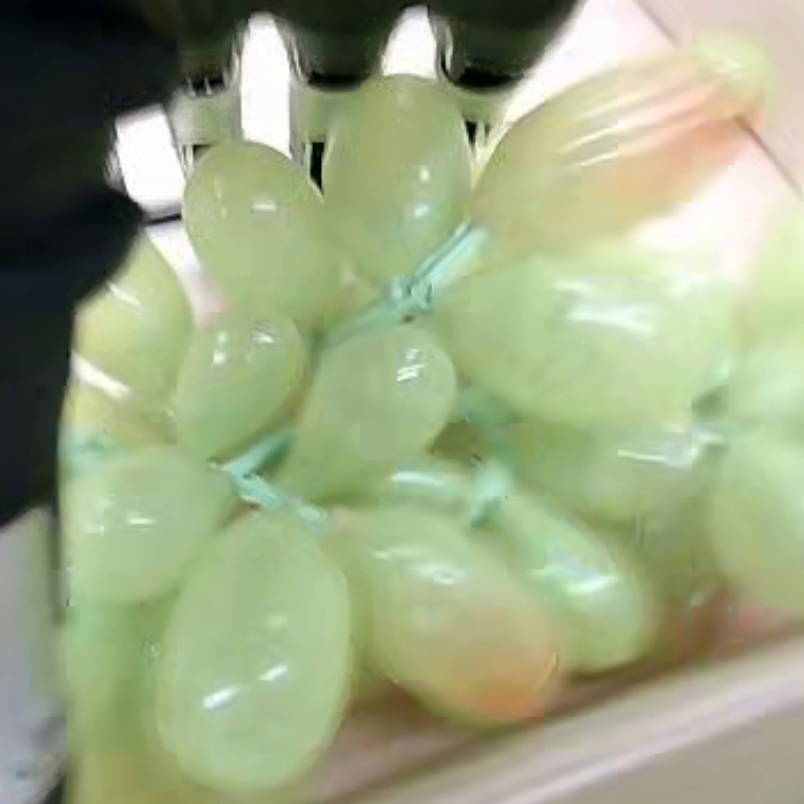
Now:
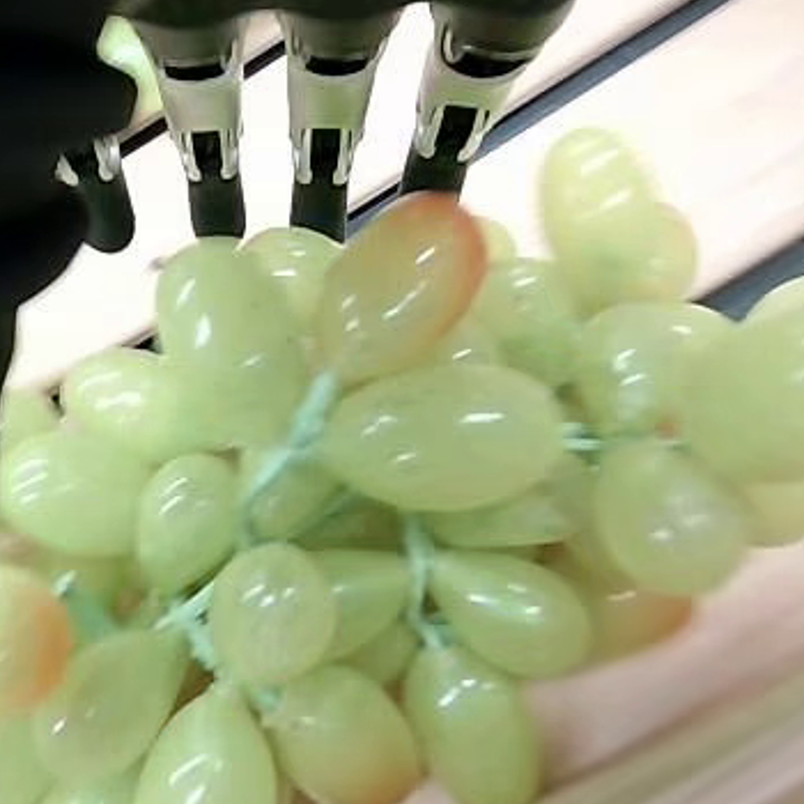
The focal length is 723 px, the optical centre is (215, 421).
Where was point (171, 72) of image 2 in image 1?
on the gripper
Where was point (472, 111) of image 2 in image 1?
on the gripper
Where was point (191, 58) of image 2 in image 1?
on the gripper
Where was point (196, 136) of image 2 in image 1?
on the gripper
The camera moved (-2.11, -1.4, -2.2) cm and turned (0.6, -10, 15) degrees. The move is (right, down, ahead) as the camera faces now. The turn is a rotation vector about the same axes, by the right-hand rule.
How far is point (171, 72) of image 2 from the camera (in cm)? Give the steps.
Match in image 1: it moves with the camera, so can't triangulate
Depth ≈ 11.4 cm
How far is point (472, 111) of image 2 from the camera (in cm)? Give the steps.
Match in image 1: it moves with the camera, so can't triangulate
Depth ≈ 12.3 cm
